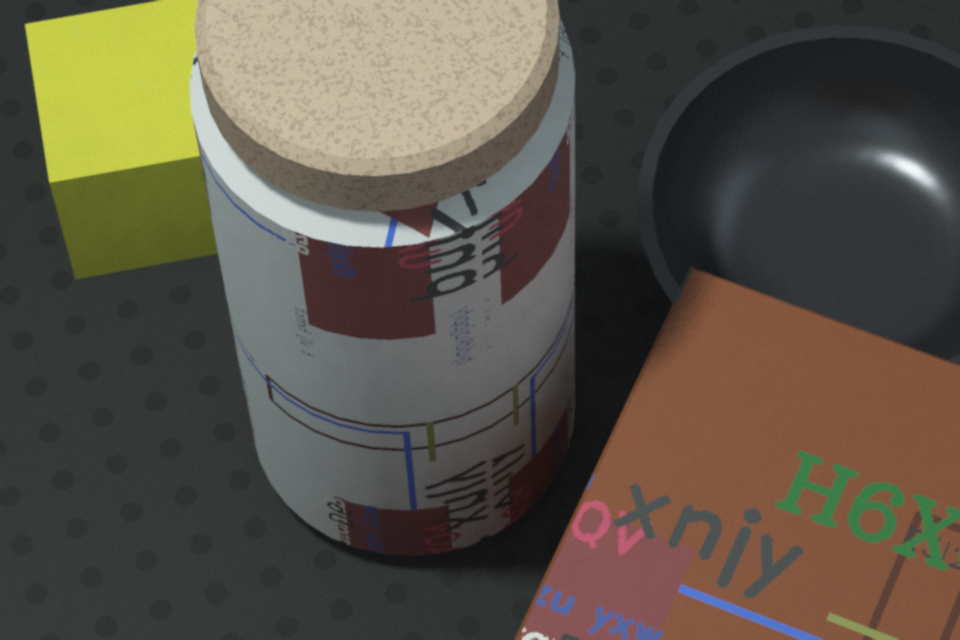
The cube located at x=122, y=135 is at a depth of 25.4in.
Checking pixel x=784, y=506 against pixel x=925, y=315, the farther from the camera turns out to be pixel x=925, y=315.
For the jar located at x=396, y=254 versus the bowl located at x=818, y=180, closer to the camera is the jar.
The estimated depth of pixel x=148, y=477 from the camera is 25.6in.
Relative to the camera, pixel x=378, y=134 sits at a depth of 20.3in.
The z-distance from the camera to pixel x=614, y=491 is 22.6in.
